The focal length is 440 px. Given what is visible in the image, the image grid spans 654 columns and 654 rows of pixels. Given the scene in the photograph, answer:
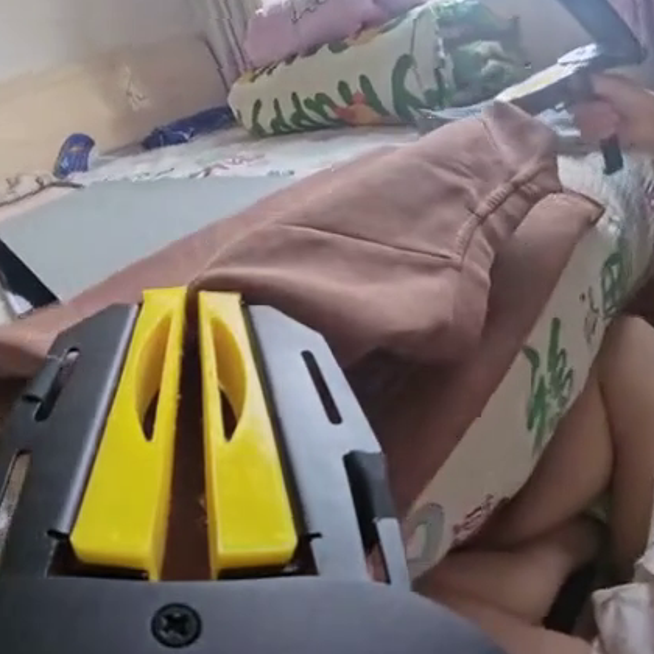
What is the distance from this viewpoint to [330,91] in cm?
129.8

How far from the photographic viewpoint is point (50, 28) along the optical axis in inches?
69.28

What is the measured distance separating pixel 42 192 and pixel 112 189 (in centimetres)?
67.5

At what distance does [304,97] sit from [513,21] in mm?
838

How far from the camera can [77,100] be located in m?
1.989

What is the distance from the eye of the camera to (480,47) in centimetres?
115.5

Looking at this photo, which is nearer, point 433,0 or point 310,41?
point 433,0

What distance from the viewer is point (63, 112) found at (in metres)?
1.949

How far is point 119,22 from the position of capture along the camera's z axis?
2.028 metres

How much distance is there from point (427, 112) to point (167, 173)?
785mm

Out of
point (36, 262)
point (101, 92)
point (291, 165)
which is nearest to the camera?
point (36, 262)

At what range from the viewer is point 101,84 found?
6.788 ft

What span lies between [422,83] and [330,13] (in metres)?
0.499

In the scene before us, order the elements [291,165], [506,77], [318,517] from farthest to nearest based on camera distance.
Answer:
[506,77]
[291,165]
[318,517]

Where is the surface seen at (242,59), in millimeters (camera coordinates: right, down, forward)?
(-417, -1561, 2233)

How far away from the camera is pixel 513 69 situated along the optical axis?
1261mm

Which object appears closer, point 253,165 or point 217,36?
point 253,165

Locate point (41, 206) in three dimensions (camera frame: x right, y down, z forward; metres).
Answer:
(-0.993, -0.426, 1.268)

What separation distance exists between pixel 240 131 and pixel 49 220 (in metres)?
1.276

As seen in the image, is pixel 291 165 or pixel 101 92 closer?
pixel 291 165

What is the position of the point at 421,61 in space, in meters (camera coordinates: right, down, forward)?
(0.297, -0.694, 1.063)

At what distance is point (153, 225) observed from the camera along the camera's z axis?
680 mm
